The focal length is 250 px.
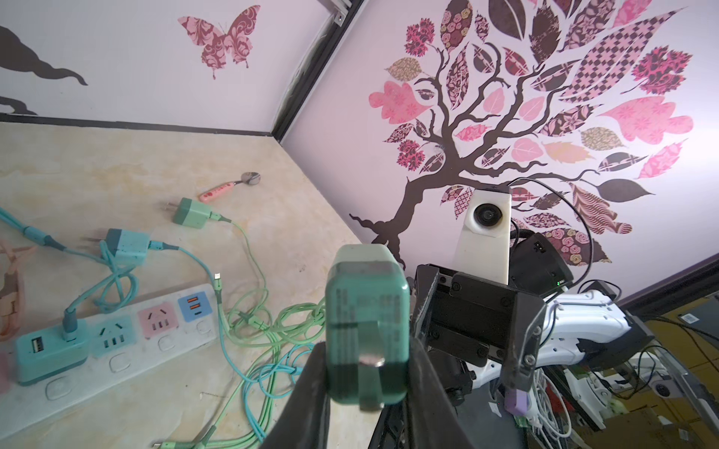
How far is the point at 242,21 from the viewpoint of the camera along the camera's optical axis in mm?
577

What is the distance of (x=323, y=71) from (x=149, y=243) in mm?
685

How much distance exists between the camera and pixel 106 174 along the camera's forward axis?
411 mm

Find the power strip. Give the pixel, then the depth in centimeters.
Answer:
(140, 358), 28.0 centimeters

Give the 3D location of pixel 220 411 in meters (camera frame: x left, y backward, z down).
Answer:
(0.182, -0.320, 0.236)

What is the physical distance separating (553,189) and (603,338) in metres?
0.40

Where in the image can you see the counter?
[116,163]

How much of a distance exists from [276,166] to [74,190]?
0.43 metres

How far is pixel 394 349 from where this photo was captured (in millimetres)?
78

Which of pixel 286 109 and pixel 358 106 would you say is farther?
pixel 286 109

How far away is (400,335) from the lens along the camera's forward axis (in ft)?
0.26

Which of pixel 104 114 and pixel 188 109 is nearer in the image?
pixel 104 114

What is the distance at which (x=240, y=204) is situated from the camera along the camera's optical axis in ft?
1.84

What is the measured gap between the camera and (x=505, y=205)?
204 mm

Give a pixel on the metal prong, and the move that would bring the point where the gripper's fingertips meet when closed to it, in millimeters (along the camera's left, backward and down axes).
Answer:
[370,350], offset (-2, 19, -12)

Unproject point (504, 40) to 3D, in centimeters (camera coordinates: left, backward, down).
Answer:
(-35.8, -63.2, -41.1)

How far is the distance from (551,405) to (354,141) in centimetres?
108.1

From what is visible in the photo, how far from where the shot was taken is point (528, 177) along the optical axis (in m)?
0.67

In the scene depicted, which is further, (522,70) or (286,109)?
(286,109)

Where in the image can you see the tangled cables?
[273, 329]

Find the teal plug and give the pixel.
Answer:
[50,354]

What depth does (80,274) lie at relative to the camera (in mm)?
314
